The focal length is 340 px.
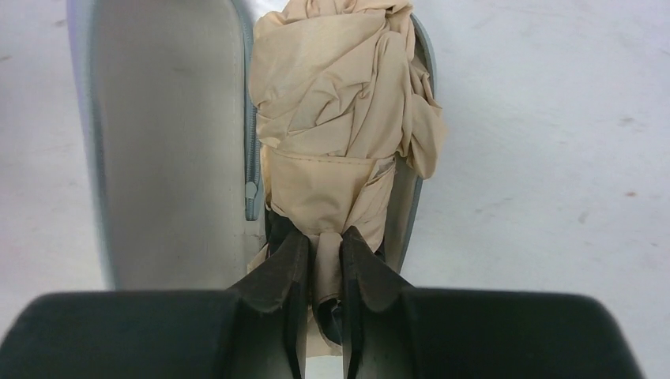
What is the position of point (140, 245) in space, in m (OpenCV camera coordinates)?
(-0.110, 0.032, 0.194)

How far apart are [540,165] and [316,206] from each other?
0.141 m

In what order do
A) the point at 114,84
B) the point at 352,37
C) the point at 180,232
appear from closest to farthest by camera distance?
the point at 352,37, the point at 114,84, the point at 180,232

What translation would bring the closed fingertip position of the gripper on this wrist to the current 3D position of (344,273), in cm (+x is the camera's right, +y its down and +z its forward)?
(0.7, 0.6, -5.2)

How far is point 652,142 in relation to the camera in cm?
19.0

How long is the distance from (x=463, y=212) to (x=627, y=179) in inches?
3.83

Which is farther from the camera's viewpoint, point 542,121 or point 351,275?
point 542,121

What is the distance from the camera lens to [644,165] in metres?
0.194

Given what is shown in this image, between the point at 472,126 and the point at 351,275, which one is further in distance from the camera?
the point at 472,126

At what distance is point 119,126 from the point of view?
6.84 inches

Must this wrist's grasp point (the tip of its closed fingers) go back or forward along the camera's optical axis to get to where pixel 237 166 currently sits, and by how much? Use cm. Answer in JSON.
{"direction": "forward", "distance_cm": 3.7}

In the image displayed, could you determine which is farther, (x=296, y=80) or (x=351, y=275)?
(x=296, y=80)

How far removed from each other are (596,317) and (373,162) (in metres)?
0.098

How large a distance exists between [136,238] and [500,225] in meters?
0.212

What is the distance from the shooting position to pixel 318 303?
115 millimetres

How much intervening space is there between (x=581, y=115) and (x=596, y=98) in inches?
0.44

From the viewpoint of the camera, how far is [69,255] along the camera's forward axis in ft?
0.659

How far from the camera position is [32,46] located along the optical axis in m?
0.162

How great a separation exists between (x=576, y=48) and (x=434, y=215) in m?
0.112

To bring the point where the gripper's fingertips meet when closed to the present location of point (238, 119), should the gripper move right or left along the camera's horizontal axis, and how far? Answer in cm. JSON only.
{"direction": "left", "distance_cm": 4.6}

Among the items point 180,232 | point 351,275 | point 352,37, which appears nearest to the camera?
point 351,275

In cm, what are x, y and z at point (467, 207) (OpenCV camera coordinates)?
(7.9, 1.1, 20.0)

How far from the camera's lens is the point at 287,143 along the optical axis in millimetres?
126

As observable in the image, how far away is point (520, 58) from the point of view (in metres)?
0.172

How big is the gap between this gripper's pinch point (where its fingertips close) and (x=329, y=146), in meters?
0.042

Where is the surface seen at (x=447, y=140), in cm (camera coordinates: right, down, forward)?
(6.2, -2.6, 18.5)

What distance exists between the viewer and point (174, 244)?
19.6 cm
